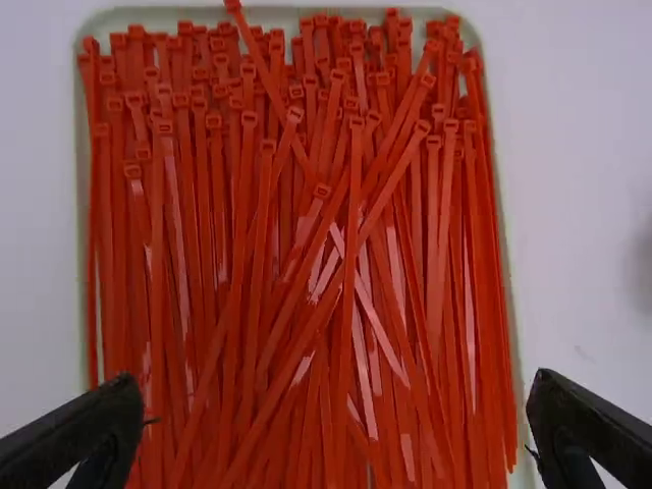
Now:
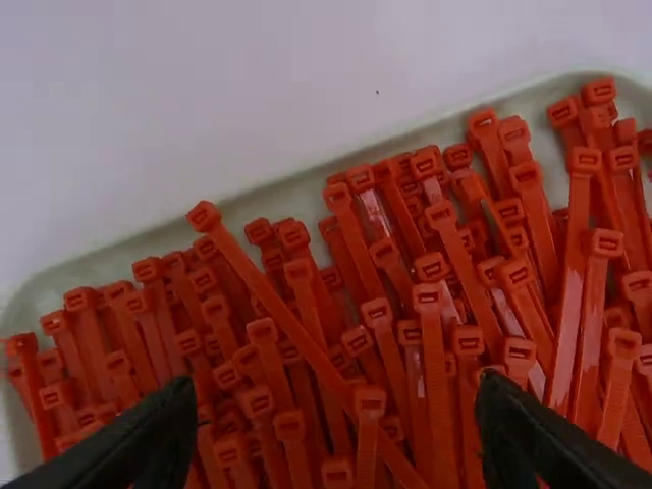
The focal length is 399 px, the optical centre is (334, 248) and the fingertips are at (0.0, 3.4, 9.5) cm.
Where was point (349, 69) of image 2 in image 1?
out of view
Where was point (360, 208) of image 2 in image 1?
[316, 36]
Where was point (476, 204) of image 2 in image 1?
[376, 54]
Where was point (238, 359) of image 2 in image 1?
[229, 84]
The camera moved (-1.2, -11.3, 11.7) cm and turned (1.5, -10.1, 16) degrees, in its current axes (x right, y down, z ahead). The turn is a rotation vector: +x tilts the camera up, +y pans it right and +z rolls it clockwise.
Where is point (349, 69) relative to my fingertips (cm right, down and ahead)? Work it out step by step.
Same point in image 1: out of view, so can't triangulate
Estimated depth ≈ 16.4 cm
Right of the camera = (x - centre x) × depth / focal length = (349 - 334) × 16.4 / 399 = 0.6 cm
Down from the camera = (y - centre y) × depth / focal length = (69 - 248) × 16.4 / 399 = -7.4 cm
Offset = (right, down, depth) - fingertips = (0.6, -7.4, 16.4) - (0.0, 3.4, 9.5) = (0.6, -10.8, 6.9) cm
Between the fingers? no
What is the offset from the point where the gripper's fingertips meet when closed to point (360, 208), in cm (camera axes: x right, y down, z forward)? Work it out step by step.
Same point in image 1: (316, 36)
Lens distortion: small
Corrected for the turn = (316, 36) rotated by (-1.5, 10.1, -16) degrees = (330, 53)
Parallax in y = 53 - 208 = -155 px
Pixels from centre = 53 - 248 = -195 px
Depth = (focal length × move down - pixels from centre × move ahead) / parallax = (399 × (-11.3) - (-195) × 11.7) / (-155) = (-4508.7 - (-2281.5)) / (-155) = -2227.2 / (-155) = 14.4 cm
Right of the camera = (x - centre x) × depth / focal length = (360 - 334) × 14.4 / 399 = 0.9 cm
Down from the camera = (y - centre y) × depth / focal length = (208 - 248) × 14.4 / 399 = -1.4 cm
Offset = (right, down, depth) - fingertips = (0.9, -1.4, 14.4) - (0.0, 3.4, 9.5) = (0.9, -4.8, 4.9) cm
Between the fingers? no
